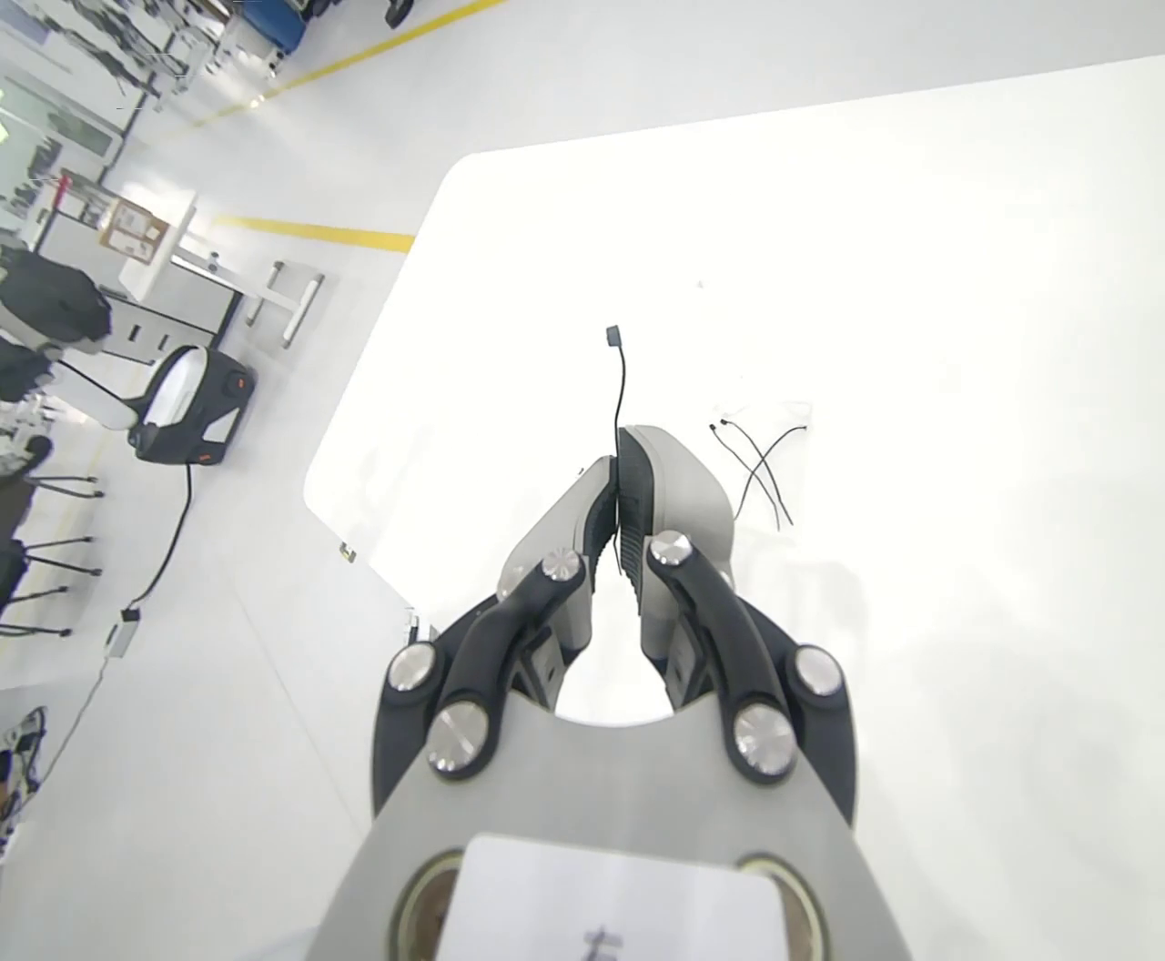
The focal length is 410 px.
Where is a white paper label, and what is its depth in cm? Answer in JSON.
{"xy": [523, 899], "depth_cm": 4.3}
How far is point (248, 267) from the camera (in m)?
2.98
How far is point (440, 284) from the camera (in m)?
0.58
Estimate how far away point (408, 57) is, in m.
2.57
